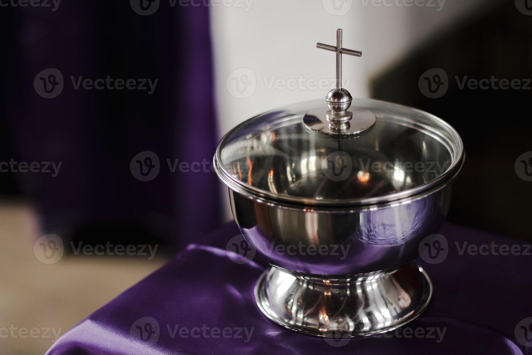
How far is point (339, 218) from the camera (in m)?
1.465
